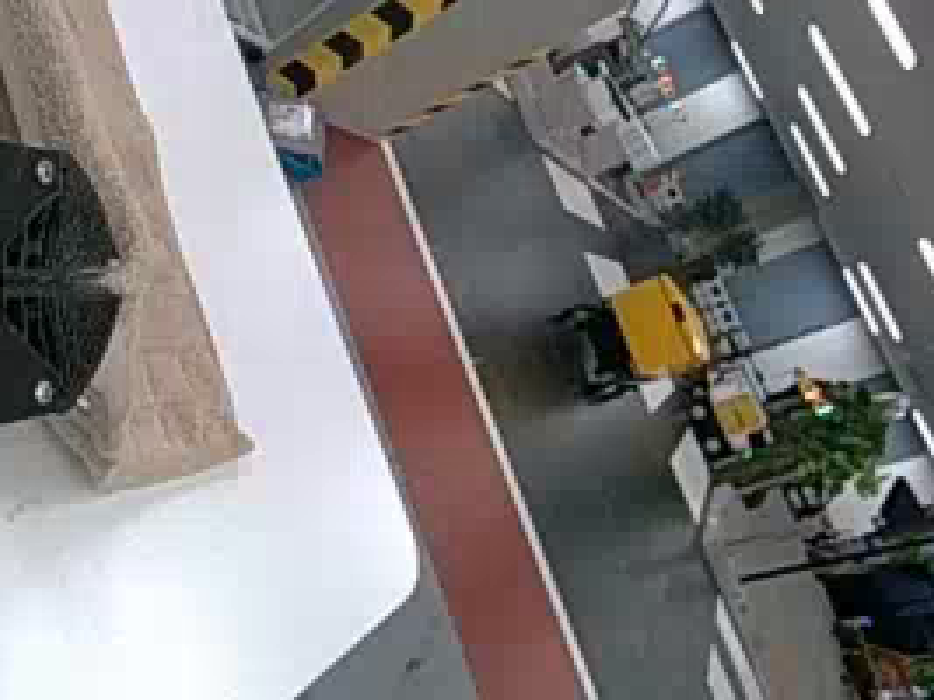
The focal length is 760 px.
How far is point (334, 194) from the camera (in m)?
2.703
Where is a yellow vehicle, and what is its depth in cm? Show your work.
Position in the image: (645, 341)
Edge pixels: (577, 357), (697, 317)
Size in pixels = √((697 - 577)² + (357 - 317)²) = 126 px
Real size ≈ 74.4 cm
Distance = focal length · real size / size in pixels = 760 · 74.4 / 126 = 448.8 cm
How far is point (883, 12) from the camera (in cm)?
538.6
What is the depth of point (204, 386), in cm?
41.7
